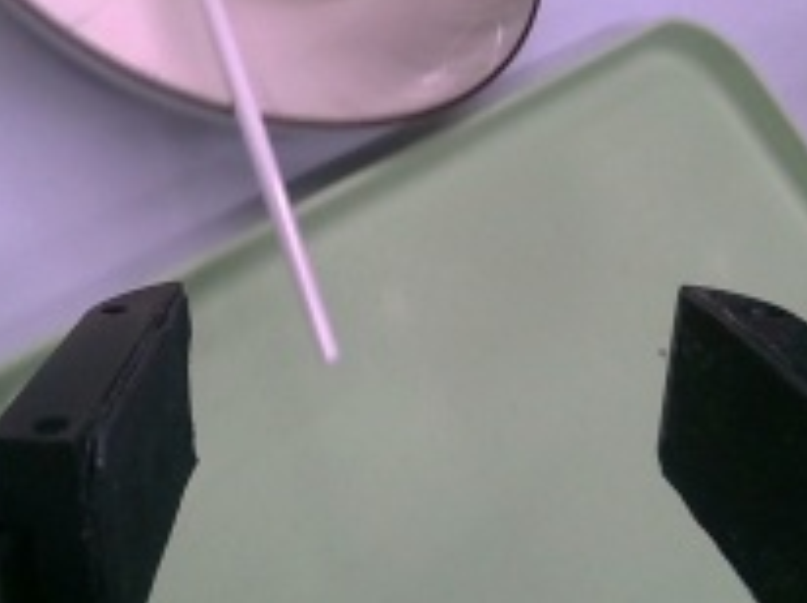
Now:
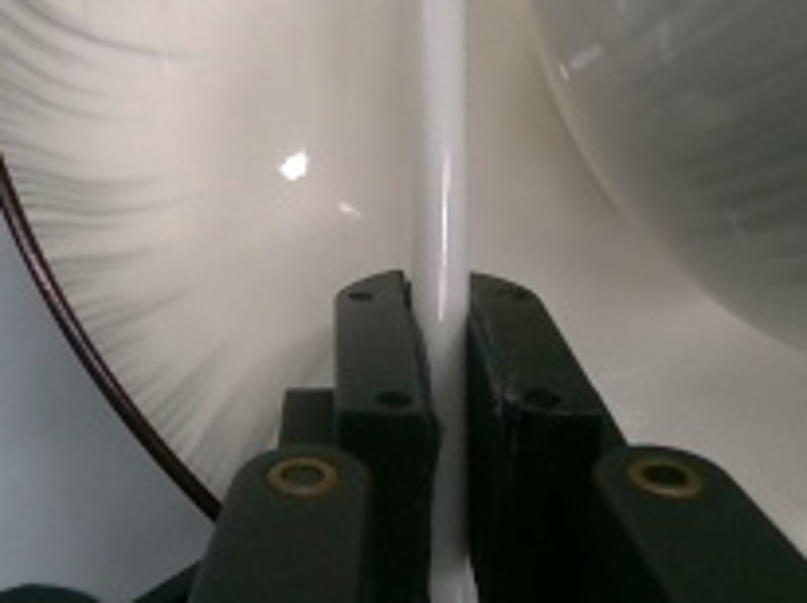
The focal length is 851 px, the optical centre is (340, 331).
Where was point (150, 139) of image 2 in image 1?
out of view
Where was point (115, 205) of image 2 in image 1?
out of view
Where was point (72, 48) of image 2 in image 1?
out of view
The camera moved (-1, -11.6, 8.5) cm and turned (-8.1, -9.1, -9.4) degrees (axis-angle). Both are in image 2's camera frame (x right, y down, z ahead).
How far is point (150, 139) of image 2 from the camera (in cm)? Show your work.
In image 1: out of view, so can't triangulate
Depth by eye ≈ 11.0 cm
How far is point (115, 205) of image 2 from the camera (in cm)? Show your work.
In image 1: out of view, so can't triangulate
Depth by eye ≈ 10.2 cm
